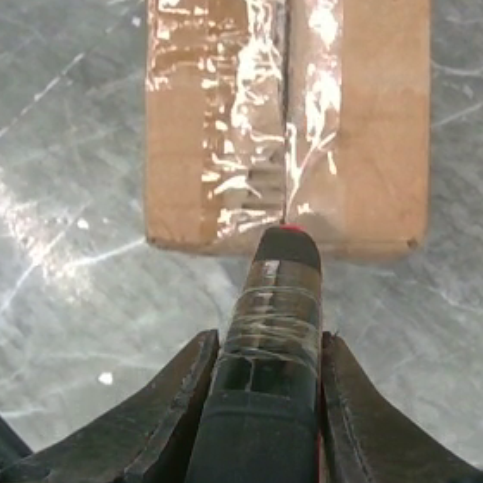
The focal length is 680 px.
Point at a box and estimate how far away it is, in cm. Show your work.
Pixel: (288, 62)
Endpoints: (149, 54), (428, 57)
Size in the image = √((428 − 149)² + (57 − 54)²) = 279 px
Physical size ≈ 9.9 cm
Distance = focal length × physical size ÷ size in the image = 680 × 9.9 ÷ 279 = 24.1 cm
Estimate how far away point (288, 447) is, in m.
0.10
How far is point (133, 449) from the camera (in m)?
0.09
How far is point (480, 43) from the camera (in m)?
0.46
